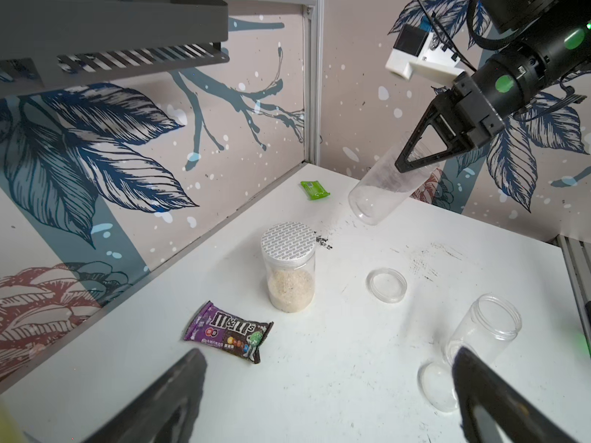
### If this were one lens of a stereo pair, which would show the larger disparity between left and right images: the green packet near <315, 189> or the slim jar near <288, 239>?
the slim jar

### Suppose a person claims the green packet near <315, 189> is farther from the lens than the slim jar. Is that person wrong or right?
right

